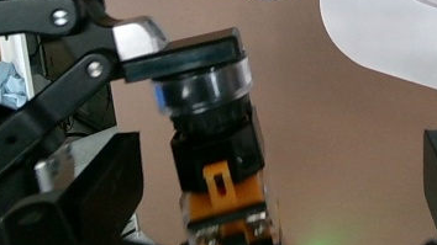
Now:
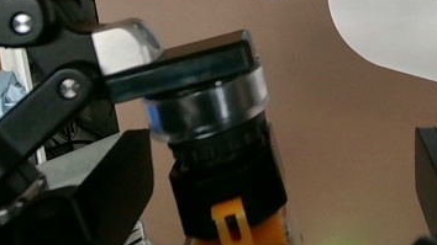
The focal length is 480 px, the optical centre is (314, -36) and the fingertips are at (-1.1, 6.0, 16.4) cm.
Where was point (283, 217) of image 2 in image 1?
[260, 178]
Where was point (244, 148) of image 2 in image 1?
[231, 123]
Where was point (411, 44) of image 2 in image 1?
[394, 48]
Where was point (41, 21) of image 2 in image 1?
[75, 16]
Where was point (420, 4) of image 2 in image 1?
[403, 11]
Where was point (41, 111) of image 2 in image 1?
[71, 87]
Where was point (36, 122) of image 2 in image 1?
[67, 96]
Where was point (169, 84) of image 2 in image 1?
[172, 69]
